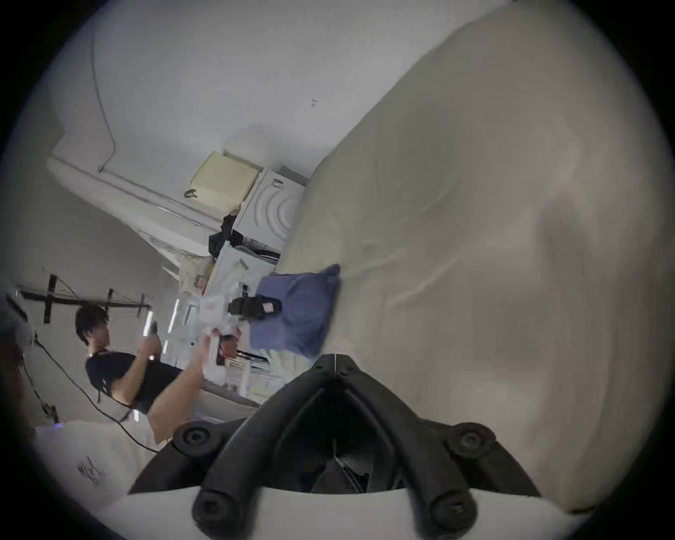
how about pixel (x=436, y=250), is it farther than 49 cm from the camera no
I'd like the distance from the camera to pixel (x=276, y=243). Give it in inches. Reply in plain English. The z-distance from the camera to pixel (x=276, y=243) is 48.2 in.
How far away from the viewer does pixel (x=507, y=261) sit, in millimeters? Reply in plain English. The camera sees pixel (x=507, y=261) at a depth of 125 mm.
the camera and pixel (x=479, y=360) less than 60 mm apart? no
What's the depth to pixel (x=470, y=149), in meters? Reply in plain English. The estimated depth of pixel (x=470, y=149) from the camera is 0.184 m.
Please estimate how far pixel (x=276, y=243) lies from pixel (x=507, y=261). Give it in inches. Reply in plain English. The estimated distance from pixel (x=507, y=261) to pixel (x=276, y=243) is 48.4 in.
